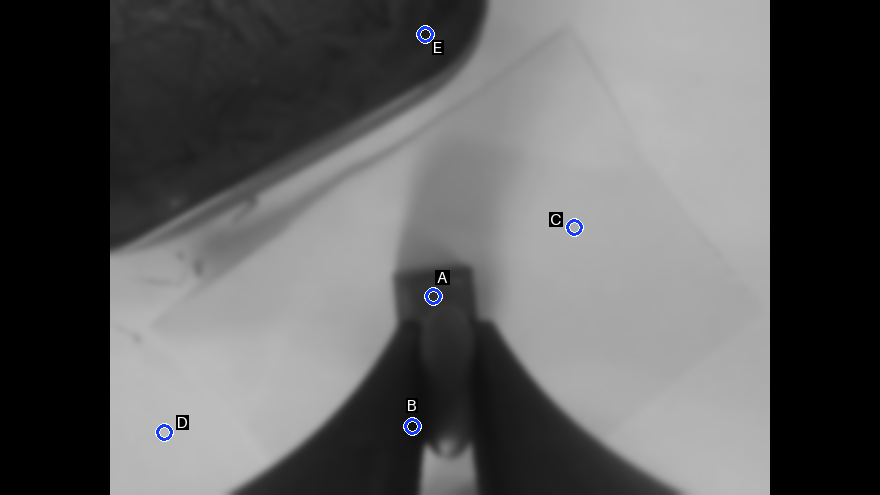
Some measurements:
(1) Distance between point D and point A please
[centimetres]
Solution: roughly 8.5 centimetres
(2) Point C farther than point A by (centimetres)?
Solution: Roughly 2.1 centimetres farther from the camera.
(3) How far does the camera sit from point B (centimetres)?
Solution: Point B sits about 8.9 centimetres away.
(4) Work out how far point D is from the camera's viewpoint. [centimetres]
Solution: That's 14.2 centimetres.
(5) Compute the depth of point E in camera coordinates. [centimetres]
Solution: 13.7 centimetres or so.
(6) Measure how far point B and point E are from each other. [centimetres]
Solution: The distance is about 9.9 centimetres.
